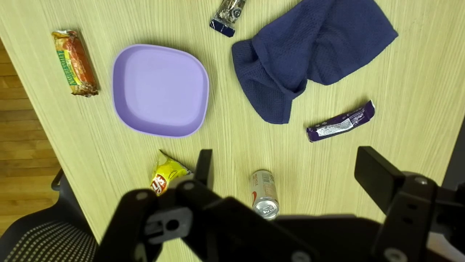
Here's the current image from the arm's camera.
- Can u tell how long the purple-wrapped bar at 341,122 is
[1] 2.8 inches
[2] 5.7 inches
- 2
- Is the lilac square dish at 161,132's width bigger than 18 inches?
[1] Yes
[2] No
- 2
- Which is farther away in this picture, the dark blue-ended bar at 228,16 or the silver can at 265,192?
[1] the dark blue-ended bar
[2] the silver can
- 2
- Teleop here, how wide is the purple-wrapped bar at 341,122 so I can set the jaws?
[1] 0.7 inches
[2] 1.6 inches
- 2
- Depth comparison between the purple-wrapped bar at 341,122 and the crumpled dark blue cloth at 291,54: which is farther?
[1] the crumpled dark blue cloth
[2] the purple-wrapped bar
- 2
